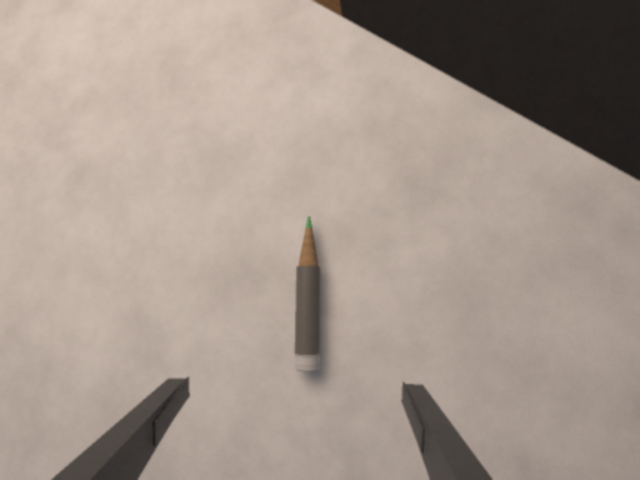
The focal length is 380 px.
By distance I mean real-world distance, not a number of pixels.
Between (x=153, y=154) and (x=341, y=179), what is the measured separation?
0.513 feet

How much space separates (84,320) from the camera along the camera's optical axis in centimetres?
29.3

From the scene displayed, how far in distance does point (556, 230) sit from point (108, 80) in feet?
1.218

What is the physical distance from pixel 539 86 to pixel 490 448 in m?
0.677

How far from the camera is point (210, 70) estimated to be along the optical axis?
0.313m

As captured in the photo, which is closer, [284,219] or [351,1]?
[284,219]

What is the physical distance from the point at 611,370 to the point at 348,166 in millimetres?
210

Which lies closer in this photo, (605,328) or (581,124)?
(605,328)

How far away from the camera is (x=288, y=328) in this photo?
266mm

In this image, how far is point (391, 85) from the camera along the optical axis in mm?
284

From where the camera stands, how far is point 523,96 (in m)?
0.738

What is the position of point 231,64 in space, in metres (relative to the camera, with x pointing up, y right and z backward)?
(0.144, -0.072, -0.311)

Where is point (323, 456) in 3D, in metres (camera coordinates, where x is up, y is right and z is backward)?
(-0.141, 0.002, -0.247)

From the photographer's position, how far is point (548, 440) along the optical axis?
0.228 metres

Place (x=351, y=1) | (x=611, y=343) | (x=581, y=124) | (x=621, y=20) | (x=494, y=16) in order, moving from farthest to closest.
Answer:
1. (x=351, y=1)
2. (x=581, y=124)
3. (x=494, y=16)
4. (x=621, y=20)
5. (x=611, y=343)

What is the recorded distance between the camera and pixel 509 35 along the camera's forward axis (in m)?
0.635

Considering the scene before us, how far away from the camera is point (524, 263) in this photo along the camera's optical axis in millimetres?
247
